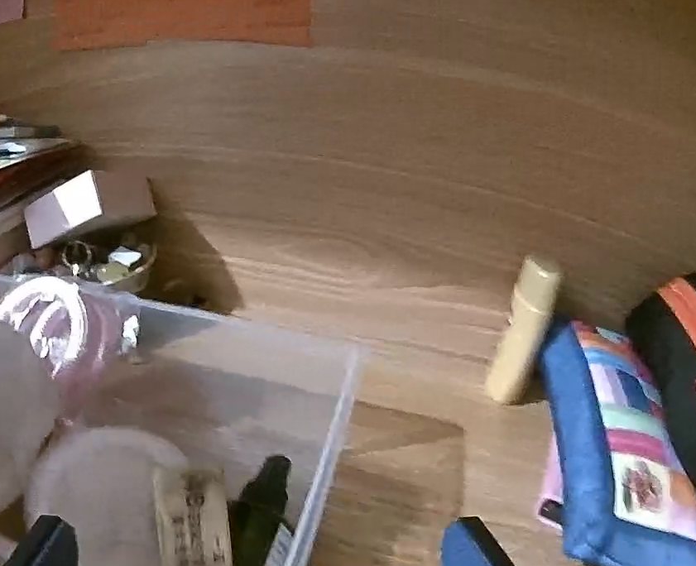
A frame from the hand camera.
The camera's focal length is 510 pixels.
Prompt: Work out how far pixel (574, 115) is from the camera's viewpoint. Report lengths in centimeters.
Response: 30.5 cm

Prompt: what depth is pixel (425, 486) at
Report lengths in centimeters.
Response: 26.6 cm

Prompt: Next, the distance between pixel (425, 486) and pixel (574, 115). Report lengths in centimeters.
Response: 25.2 cm

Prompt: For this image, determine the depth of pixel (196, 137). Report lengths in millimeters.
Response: 356 mm

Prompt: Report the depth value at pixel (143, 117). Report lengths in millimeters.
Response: 355 mm

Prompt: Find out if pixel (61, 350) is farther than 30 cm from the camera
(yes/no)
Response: no

